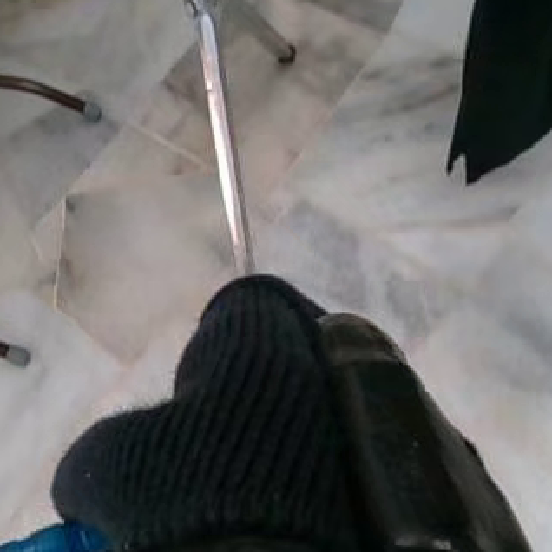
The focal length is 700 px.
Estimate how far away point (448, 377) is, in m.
0.777
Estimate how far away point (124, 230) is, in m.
1.006
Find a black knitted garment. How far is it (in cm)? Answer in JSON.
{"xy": [131, 478], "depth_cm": 6.5}
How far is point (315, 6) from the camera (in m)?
1.118
